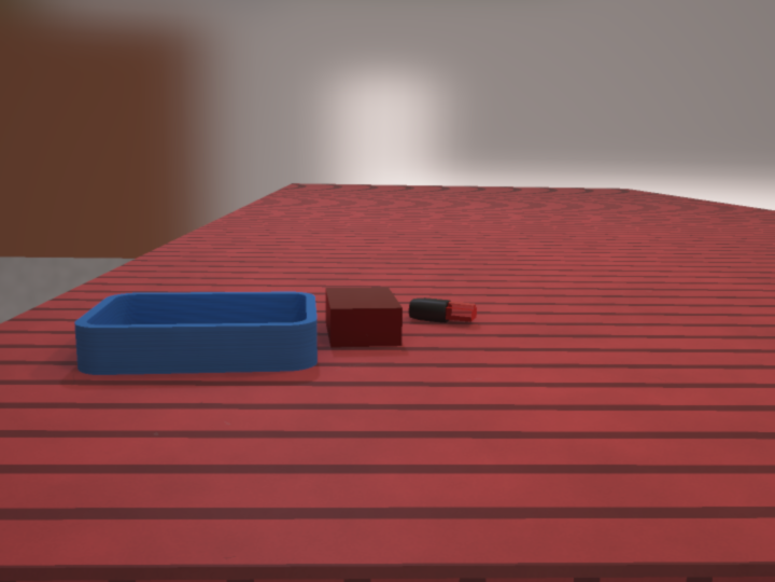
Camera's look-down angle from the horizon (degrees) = 11
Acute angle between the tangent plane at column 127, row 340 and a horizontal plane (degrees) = 90
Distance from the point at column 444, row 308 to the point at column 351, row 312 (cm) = 7
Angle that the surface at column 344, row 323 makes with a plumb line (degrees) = 0
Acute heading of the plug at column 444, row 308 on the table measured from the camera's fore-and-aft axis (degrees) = 69
